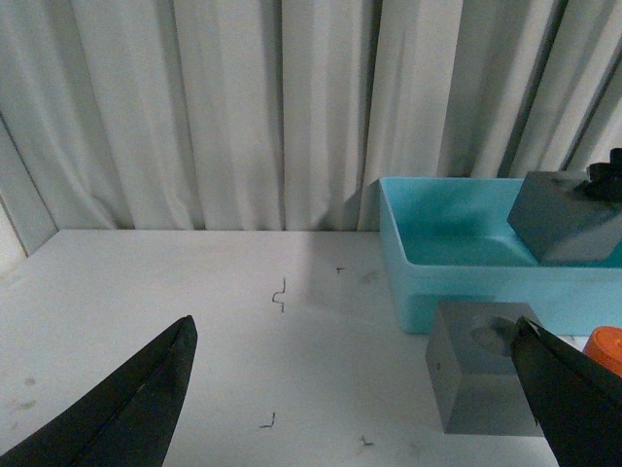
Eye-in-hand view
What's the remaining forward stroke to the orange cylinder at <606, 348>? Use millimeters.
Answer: ~159 millimeters.
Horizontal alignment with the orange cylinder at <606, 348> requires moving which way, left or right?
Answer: Right.
